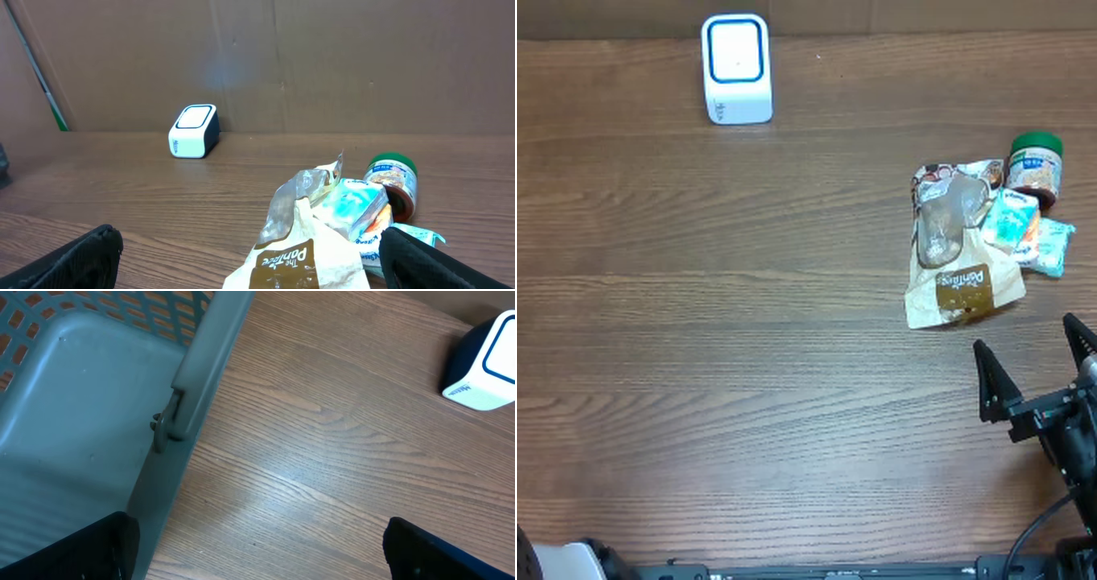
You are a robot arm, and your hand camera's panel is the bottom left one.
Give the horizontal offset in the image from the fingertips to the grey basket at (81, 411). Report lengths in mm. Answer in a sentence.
I need to move sideways to line up with the grey basket at (81, 411), and the move is 245mm to the left.
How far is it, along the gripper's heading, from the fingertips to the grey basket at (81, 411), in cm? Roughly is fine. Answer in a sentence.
The axial distance from the jaws to the grey basket at (81, 411) is 26cm.
